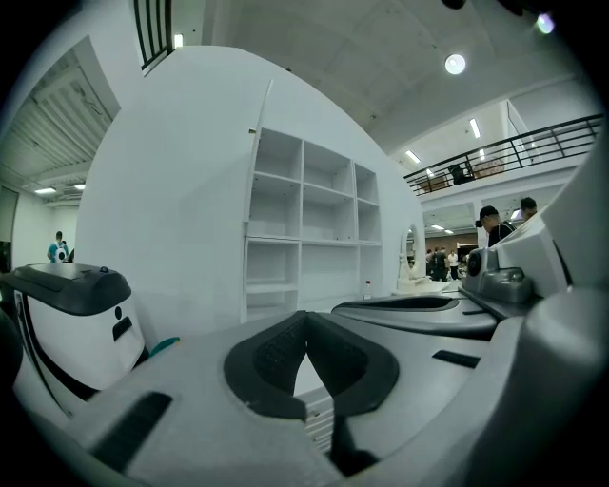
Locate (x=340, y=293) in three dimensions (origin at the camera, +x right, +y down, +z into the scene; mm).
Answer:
(287, 419, 1109)

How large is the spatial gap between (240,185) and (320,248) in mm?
703

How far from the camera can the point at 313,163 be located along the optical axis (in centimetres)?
102.2

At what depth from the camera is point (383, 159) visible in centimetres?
159.7

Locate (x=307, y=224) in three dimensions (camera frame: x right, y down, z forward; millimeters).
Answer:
(22, -129, 1027)

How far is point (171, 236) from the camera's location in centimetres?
65.0

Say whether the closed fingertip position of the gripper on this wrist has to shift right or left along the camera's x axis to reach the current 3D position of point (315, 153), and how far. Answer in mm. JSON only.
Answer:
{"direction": "right", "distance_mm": 67}

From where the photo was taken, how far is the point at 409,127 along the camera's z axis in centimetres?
316.6

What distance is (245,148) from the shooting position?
0.87m

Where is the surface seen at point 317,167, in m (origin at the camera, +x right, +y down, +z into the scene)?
(0.101, -0.599, 1.084)

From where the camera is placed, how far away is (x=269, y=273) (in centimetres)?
87.5

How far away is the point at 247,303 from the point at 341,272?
0.73 meters

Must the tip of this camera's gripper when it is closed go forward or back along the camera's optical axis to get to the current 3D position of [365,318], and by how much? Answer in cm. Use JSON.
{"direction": "back", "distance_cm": 3.6}

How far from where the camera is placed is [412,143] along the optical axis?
355.2 centimetres

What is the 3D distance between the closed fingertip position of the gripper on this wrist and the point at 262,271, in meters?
0.80

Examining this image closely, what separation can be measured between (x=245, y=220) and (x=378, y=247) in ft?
3.33

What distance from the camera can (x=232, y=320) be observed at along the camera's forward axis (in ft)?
2.47

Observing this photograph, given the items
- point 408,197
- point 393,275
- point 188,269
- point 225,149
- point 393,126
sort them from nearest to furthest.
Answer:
point 188,269, point 225,149, point 393,275, point 408,197, point 393,126

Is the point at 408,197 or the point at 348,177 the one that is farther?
the point at 408,197

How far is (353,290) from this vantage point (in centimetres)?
117.5

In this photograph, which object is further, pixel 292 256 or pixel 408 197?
pixel 408 197

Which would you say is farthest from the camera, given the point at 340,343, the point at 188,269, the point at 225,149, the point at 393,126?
the point at 393,126

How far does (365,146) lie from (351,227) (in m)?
1.26

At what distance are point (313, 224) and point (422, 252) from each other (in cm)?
190.6

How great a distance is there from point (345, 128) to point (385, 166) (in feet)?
2.32

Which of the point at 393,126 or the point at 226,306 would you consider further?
the point at 393,126

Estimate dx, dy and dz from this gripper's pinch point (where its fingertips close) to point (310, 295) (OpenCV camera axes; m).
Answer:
(0.034, 0.331, 0.882)
